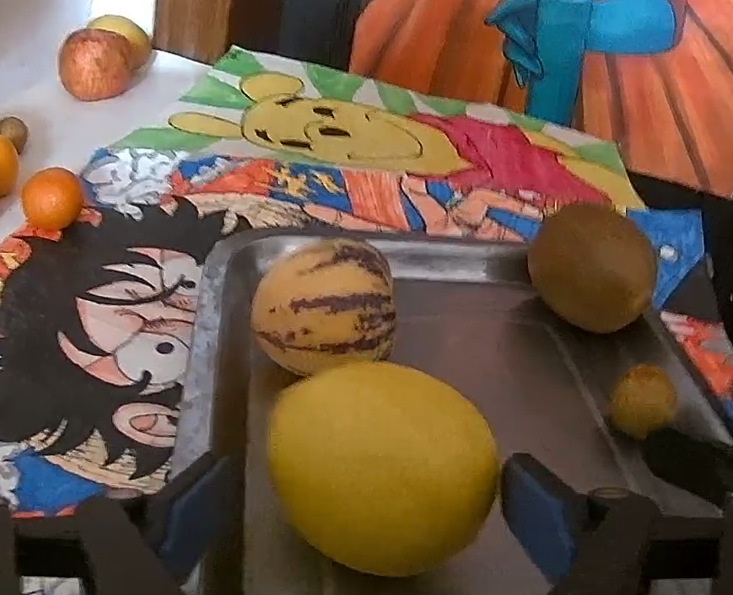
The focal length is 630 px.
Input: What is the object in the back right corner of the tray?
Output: It is a brown, oval fruit that looks like a kiwi.
Input: For this image, determine the depth of the striped fruit at (324, 306). [meters] Roughly is fine. Answer in JSON.
Output: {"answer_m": 0.20}
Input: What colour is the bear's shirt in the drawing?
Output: Pinkish red
Input: Pick the nearer of the point at (706, 434) and the kiwi at (594, 268). Answer in JSON.
Output: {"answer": "point at (706, 434)"}
Input: camera distance: the point at (536, 52) less than the big yellow fruit at (383, 468)? Answer in JSON.
Output: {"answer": false}
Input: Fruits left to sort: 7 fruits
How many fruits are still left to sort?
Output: 7 fruits
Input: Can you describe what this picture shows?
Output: A gripper is over a metal tray holding several fruits, with colourful cartoon drawings and more fruit on the surface around it.
